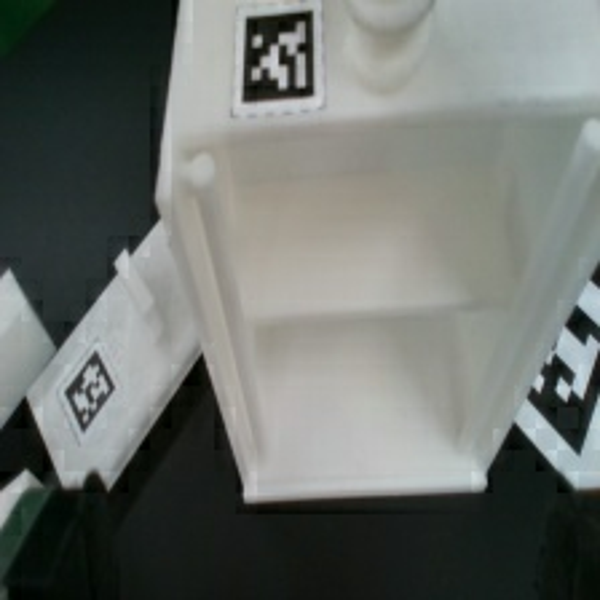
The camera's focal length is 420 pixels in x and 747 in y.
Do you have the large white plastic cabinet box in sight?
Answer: yep
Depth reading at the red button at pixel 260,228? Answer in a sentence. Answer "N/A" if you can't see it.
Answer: N/A
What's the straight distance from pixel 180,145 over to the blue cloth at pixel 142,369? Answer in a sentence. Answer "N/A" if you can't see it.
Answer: N/A
